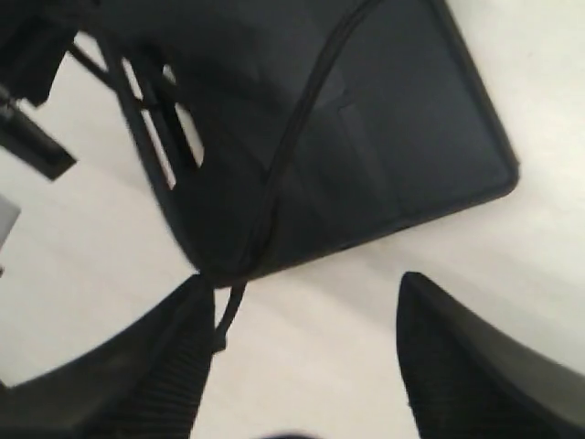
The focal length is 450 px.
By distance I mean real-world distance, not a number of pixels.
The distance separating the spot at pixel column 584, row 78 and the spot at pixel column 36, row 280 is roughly 19.3 inches.
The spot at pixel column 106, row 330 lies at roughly 16.5 inches from the camera.
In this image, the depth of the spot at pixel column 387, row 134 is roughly 9.9 inches.
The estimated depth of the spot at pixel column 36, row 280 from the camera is 17.9 inches.
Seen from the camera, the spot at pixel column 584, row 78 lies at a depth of 10.5 inches.
